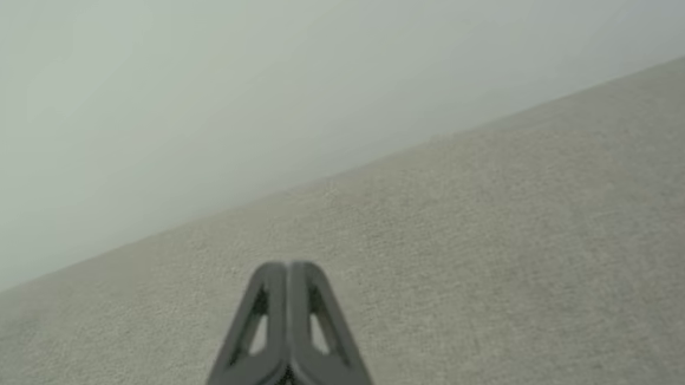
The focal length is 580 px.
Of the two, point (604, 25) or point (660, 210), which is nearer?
point (660, 210)

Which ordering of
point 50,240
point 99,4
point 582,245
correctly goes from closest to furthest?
point 582,245 → point 99,4 → point 50,240

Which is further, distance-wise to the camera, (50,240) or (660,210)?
(50,240)

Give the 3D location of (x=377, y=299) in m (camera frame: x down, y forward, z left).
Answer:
(0.060, 0.328, -0.019)

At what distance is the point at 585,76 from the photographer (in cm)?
63.9

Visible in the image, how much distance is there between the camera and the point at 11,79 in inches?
25.46

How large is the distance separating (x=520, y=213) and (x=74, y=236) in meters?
0.624

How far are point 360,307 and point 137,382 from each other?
15.0 centimetres

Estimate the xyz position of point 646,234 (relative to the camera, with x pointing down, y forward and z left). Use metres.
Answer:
(0.021, 0.303, -0.151)

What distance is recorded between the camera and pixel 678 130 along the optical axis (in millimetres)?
372

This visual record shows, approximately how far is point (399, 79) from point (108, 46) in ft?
1.053

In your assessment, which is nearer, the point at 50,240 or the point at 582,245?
the point at 582,245

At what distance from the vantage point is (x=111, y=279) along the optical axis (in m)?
0.491

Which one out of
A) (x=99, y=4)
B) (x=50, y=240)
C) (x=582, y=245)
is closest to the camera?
(x=582, y=245)

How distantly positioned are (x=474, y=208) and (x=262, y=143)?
0.363m

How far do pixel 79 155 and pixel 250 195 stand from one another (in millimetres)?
219

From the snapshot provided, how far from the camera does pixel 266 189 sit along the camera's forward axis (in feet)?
2.340

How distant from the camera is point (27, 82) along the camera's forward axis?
2.127 ft

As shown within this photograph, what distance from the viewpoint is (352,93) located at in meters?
0.653

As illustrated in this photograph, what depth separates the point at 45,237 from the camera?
761 mm

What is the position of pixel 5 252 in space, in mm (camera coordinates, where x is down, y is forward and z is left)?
(83, 775, 483)

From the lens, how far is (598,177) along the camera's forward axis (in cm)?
35.5

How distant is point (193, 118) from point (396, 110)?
0.232 metres
